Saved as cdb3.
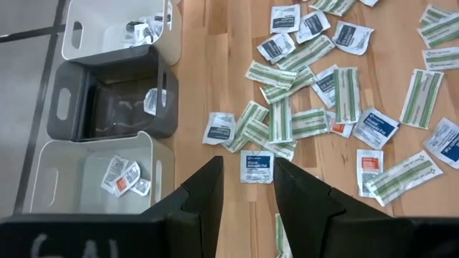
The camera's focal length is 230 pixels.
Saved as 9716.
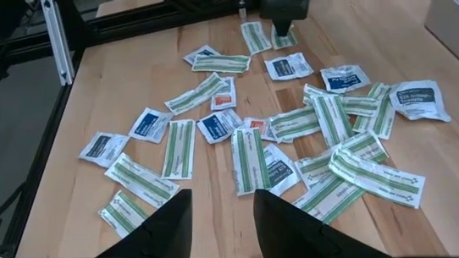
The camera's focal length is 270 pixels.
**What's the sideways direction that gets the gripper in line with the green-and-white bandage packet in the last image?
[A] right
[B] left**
B

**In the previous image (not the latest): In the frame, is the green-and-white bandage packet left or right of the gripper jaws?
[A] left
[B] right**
B

